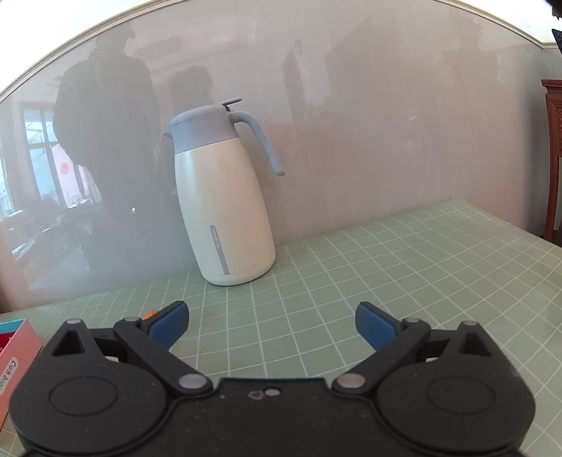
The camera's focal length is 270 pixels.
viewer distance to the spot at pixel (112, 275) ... 49.3 centimetres
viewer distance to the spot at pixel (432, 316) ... 24.9 centimetres
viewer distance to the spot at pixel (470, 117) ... 51.4 centimetres
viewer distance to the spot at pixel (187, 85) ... 42.0 centimetres
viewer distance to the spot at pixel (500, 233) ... 35.8 centimetres
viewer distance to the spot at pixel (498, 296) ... 23.4 centimetres
